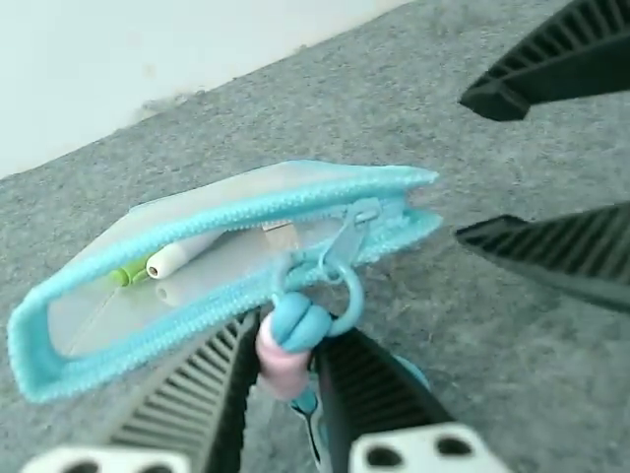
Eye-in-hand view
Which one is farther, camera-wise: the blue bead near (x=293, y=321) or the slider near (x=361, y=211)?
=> The slider.
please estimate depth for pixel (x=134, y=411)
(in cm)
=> 8.4 cm.
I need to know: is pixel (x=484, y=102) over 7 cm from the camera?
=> Yes.
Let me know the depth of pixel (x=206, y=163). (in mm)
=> 359 mm.
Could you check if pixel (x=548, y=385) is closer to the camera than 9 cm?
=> No.
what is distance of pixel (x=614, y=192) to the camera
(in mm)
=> 247 mm.
